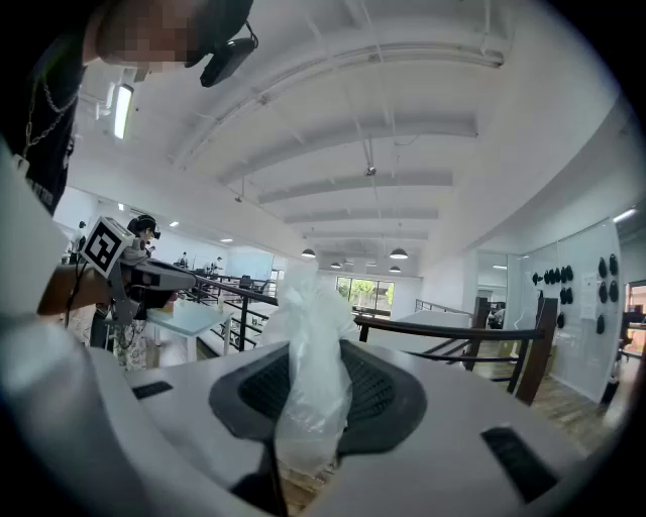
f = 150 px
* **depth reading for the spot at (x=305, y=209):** 17 ft
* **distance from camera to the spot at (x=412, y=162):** 8 ft
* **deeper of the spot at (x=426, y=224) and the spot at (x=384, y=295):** the spot at (x=384, y=295)
